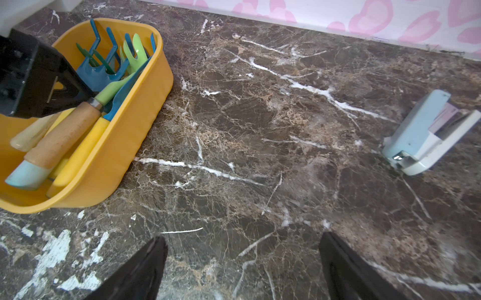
[request] If the photo were cut along a vertical line running between the stapler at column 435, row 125 and the wooden handle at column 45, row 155, which piece would hold the wooden handle, the right or left one?
[reply] left
[request] If the image were rotated 90 degrees clockwise, would the wooden handle be below or above the stapler?
[reply] above
